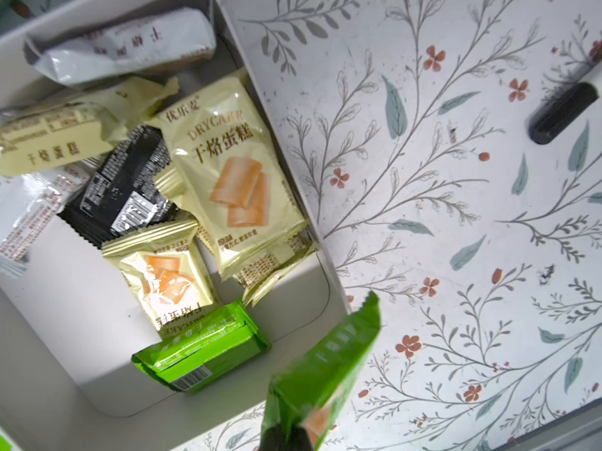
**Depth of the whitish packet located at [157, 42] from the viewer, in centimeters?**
13.0

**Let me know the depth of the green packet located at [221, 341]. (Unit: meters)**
0.192

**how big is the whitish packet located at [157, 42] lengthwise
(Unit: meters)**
0.073

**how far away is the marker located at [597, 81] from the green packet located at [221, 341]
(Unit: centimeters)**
28.4

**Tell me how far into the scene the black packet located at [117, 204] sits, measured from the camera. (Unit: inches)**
6.8

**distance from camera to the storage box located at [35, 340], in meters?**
0.197

